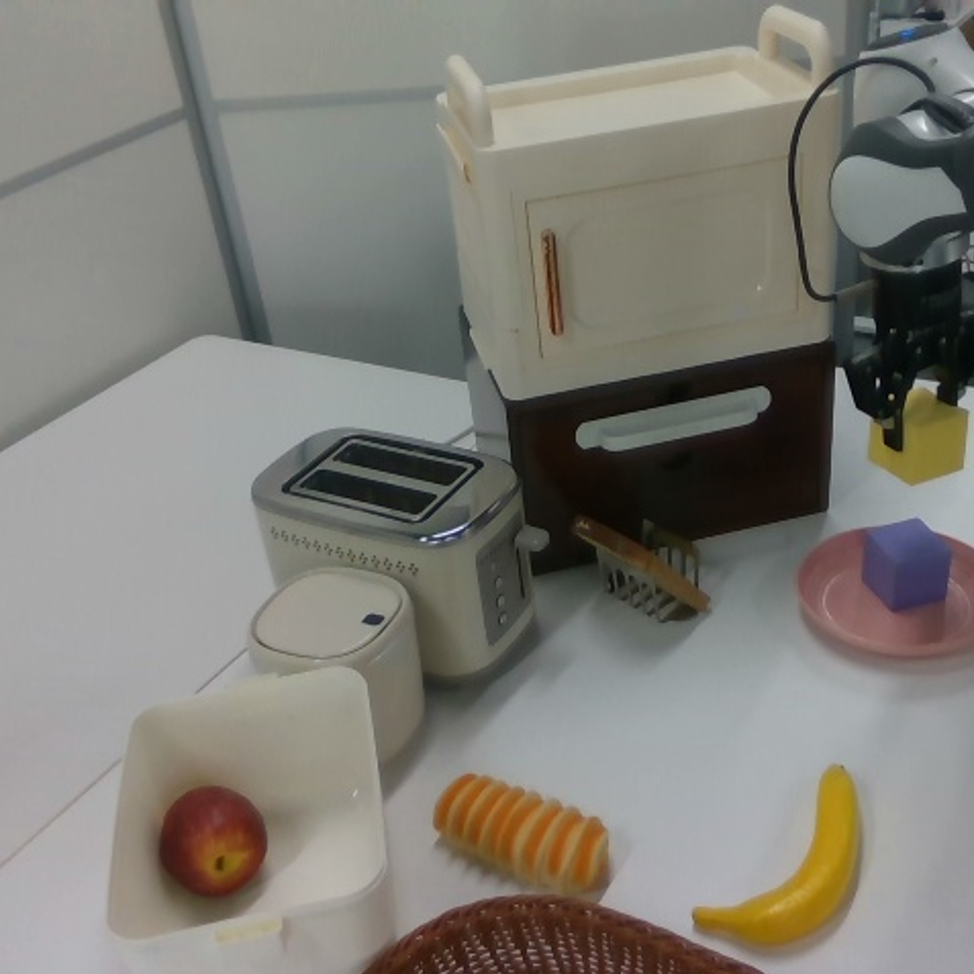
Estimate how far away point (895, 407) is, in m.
1.096
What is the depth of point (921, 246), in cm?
87.3
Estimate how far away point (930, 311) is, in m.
1.036
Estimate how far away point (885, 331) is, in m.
1.066
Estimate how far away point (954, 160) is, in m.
0.808
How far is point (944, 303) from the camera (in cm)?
103.6
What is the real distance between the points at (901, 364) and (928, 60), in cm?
26.2
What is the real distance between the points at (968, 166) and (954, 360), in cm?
32.1
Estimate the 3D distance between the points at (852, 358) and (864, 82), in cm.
23.2
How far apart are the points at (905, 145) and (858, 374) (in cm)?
26.7
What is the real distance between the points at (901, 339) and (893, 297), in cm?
4.5
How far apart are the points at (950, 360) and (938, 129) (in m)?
0.279
